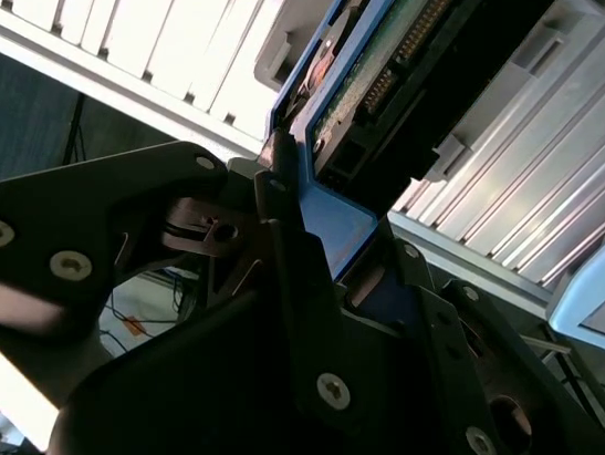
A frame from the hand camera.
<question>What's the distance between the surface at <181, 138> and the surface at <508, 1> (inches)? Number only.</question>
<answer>13.5</answer>
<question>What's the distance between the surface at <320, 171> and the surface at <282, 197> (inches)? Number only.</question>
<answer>0.9</answer>
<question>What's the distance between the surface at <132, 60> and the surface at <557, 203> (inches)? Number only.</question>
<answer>17.0</answer>
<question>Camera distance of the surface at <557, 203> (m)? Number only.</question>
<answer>0.452</answer>
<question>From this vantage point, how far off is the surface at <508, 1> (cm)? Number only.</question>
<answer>10.2</answer>
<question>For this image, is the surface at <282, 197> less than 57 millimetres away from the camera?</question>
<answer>no</answer>
